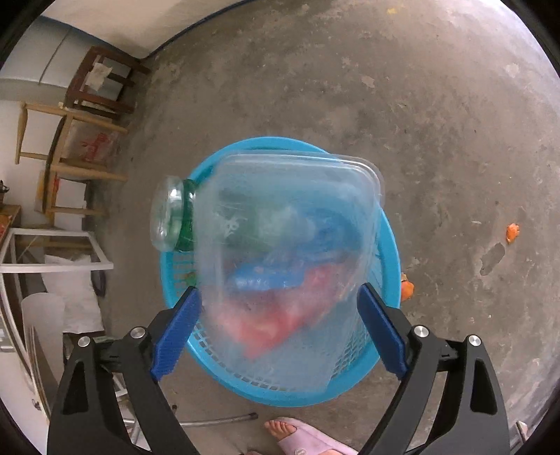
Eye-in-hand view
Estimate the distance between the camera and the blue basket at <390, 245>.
0.124 m

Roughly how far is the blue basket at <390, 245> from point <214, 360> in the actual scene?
0.207 m

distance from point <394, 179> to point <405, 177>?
0.021 m

